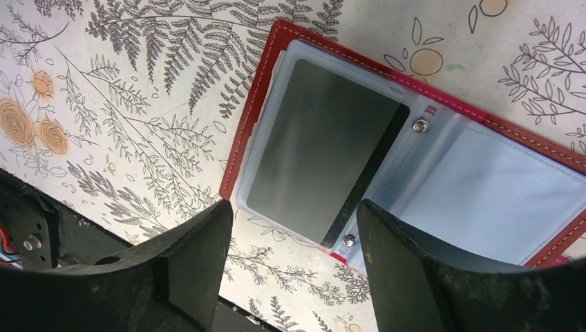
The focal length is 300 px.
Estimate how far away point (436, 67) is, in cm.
12.5
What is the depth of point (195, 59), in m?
0.161
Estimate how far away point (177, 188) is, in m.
0.199
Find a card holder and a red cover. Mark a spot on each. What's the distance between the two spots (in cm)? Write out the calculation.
Card holder: pixel (361, 135), depth ~ 13.5 cm
Red cover: pixel (285, 31), depth ~ 13.8 cm
Offset across the image ~ 5.9 cm
Depth offset = 13.8 - 13.5 = 0.3 cm
Total distance = sqrt(offset across the image**2 + depth offset**2) = sqrt(5.9**2 + 0.3**2) = 5.9 cm
